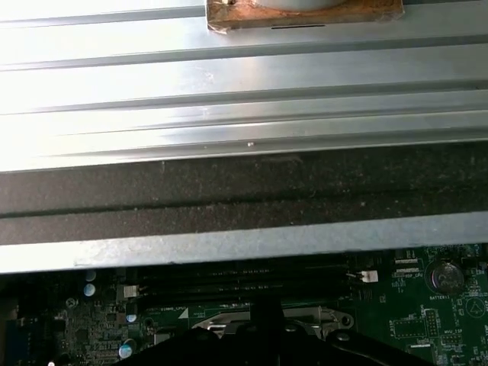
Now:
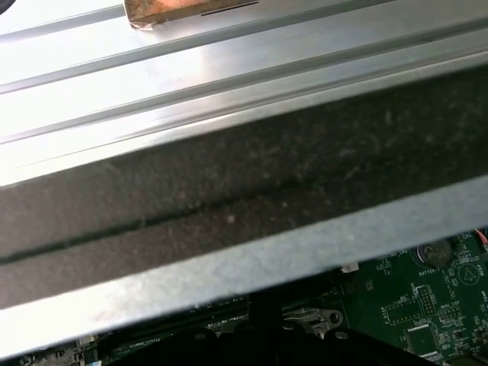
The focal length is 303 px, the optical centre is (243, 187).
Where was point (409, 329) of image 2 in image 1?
[411, 345]
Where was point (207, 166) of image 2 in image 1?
[357, 169]
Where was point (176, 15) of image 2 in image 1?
[250, 24]
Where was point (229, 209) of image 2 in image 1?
[363, 198]
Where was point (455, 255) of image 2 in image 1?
[466, 288]
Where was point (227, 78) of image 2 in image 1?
[284, 89]
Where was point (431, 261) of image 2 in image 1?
[443, 288]
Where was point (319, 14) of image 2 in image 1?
[378, 46]
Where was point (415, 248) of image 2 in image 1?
[431, 274]
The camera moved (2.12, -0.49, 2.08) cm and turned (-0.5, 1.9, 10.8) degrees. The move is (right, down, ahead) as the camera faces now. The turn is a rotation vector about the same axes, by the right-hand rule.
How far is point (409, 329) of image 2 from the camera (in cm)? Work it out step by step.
Match in image 1: (411, 345)
Lens distortion: small
Corrected for the turn = (411, 345) rotated by (0.5, -1.9, -10.8) degrees = (423, 306)
Shift in y = 306 - 329 = -23 px
Pixels from centre = 306 - 187 = 119 px
Depth = (focal length * move down - pixels from centre * move ahead) / shift = (303 * (-0.49) - 119 * 2.08) / (-23) = (-148.47 - 247.52) / (-23) = -395.99 / (-23) = 17.2 cm
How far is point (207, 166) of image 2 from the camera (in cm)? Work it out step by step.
Match in image 1: (357, 169)
Lens distortion: small
Corrected for the turn = (357, 169) rotated by (0.5, -1.9, -10.8) degrees = (340, 147)
Shift in x = 340 - 207 = 133 px
Pixels from centre = 340 - 243 = 97 px
Depth = (focal length * move right - pixels from centre * move ahead) / shift = (303 * 2.12 - 97 * 2.08) / 133 = (642.36 - 201.76) / 133 = 440.6 / 133 = 3.3 cm
